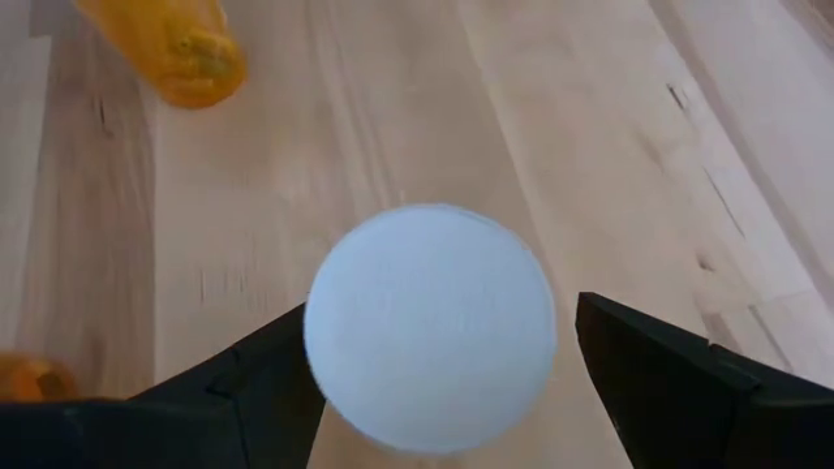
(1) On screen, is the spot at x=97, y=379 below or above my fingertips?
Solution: below
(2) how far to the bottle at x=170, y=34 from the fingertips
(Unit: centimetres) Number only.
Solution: 13.2
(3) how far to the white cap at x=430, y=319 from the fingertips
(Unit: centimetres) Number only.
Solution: 3.7
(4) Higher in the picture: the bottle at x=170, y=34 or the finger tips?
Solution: the bottle at x=170, y=34
